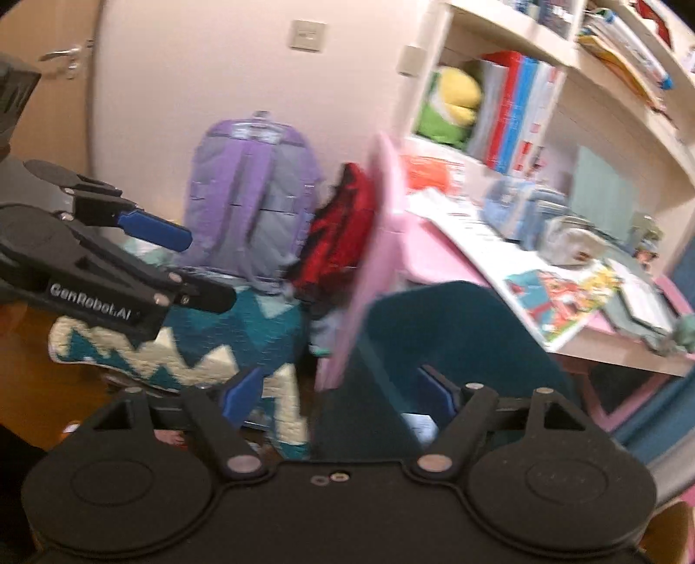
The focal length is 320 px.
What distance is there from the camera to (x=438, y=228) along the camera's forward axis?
1.623ft

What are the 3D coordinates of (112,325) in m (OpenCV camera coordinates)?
(-0.078, 0.010, 0.089)

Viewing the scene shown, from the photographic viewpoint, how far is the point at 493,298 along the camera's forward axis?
0.371 m

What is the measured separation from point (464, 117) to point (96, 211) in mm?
693

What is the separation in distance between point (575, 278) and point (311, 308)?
1.883ft

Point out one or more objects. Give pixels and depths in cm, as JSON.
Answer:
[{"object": "pink desk", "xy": [382, 243], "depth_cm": 43.9}]

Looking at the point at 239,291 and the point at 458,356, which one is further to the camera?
the point at 239,291

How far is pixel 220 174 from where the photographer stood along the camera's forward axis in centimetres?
71.7

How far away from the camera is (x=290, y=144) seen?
73.2 centimetres

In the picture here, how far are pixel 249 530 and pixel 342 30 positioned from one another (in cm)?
91.2

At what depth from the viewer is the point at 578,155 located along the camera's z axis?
0.644 m

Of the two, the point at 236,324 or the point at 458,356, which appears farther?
the point at 236,324

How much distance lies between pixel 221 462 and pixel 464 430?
2.15 inches

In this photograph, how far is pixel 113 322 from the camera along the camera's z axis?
0.088 m

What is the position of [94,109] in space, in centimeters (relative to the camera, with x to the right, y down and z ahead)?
(-82.9, -62.1, 69.9)

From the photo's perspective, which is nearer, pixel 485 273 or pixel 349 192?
pixel 485 273

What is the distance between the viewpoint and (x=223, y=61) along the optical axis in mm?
665

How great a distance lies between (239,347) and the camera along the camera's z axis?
660 mm
